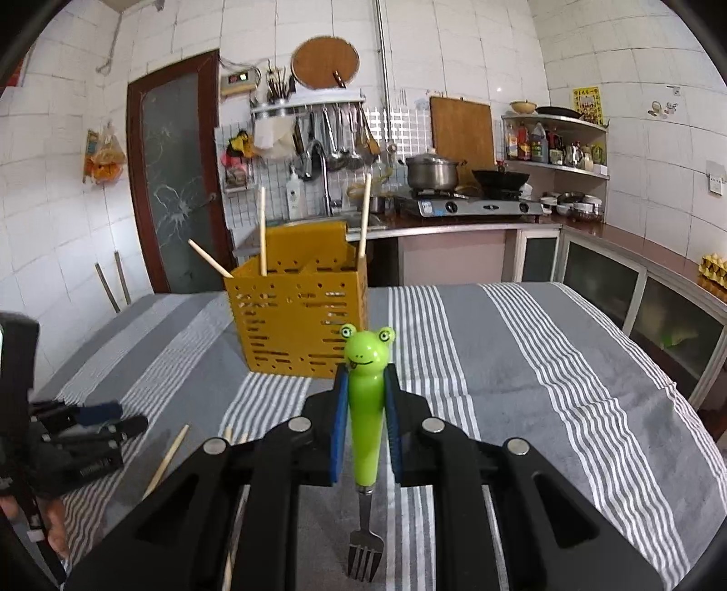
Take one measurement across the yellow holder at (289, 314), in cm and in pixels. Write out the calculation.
Actual size ≈ 18.3 cm
Opposite edges: (289, 226), (306, 376)
Apparent size = sqrt((306 - 289)^2 + (376 - 226)^2) = 151 px
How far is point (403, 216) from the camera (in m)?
1.223
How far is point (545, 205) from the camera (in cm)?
148.8
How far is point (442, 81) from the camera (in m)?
1.253
